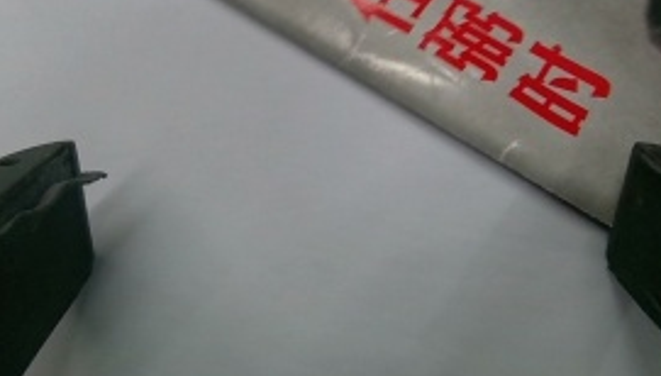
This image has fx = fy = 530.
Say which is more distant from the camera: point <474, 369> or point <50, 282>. point <474, 369>
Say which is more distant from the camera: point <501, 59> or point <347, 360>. point <501, 59>
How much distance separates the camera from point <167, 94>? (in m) 0.110 m
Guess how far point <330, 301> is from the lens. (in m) 0.097 m
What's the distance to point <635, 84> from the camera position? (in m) 0.115 m
